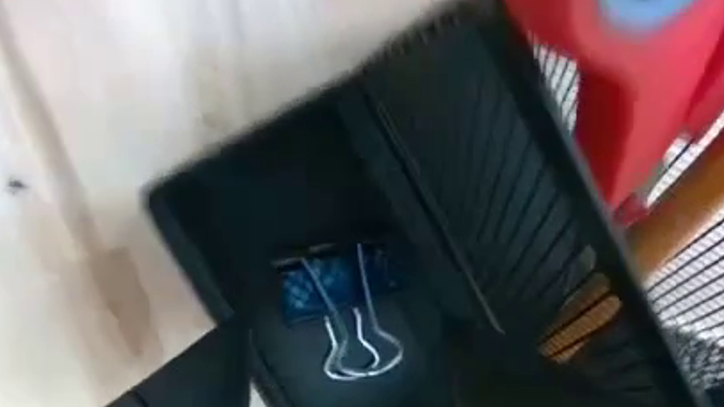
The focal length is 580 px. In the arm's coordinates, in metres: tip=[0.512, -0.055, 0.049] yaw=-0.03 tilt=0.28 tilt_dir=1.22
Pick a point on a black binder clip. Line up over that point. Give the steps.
Black binder clip: at (351, 315)
Where the gripper would land: (323, 295)
Error right in the image ≈ 0.008 m
Error up in the image ≈ -0.006 m
Image right, in the arm's axes = (cos(yaw), sin(yaw)) = (cos(-0.03), sin(-0.03)) = (1.000, -0.030)
Image up, in the arm's axes = (-sin(yaw), cos(yaw)) = (0.030, 1.000)
Move = error right × image right + error up × image up = 0.008 × (1.000, -0.030) + (-0.006) × (0.030, 1.000) = (0.008, -0.006) m
Target = tip + move = (0.512, -0.055) + (0.008, -0.006) = (0.520, -0.061) m
Distance to move = √(0.008² + (-0.006)²) = 0.010 m
Lined up before moving (within 0.02 m)? 0.010 < 0.02, so yes
